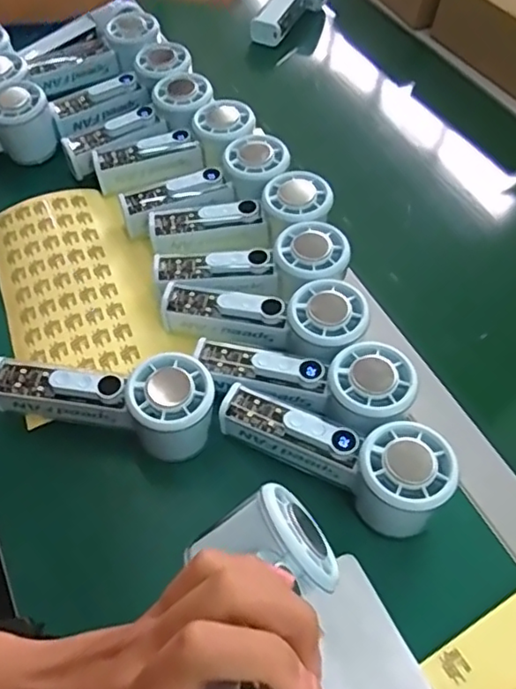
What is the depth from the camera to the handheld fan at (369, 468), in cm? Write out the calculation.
Opposite edges: (234, 384), (434, 513)
True size parallel to the image plane ≈ 15.9 cm
Size in pixels = √((434 − 234)² + (513 − 384)²) = 238 px
Focal length ≈ 590 px
Depth = focal length × true size ÷ size in pixels = 590 × 15.9 ÷ 238 = 39.4 cm
